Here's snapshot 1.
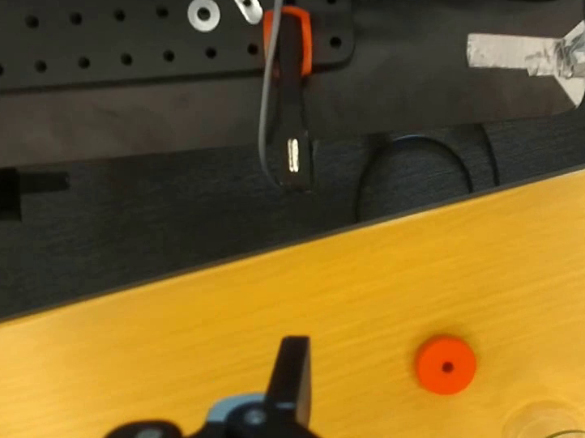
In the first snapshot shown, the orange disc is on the right.
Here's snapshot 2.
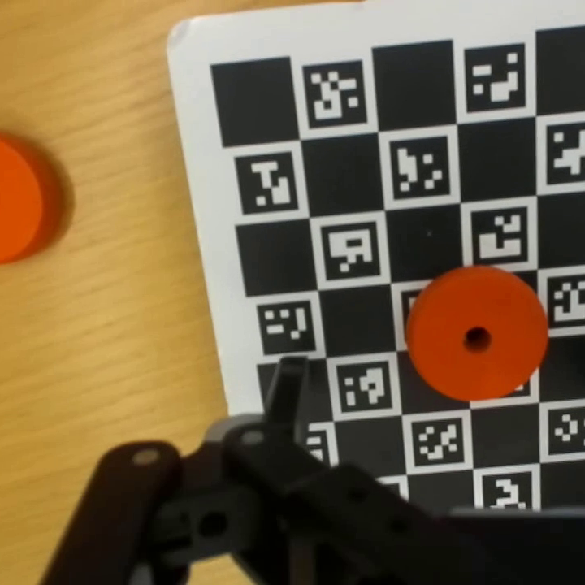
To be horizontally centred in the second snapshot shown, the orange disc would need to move left.
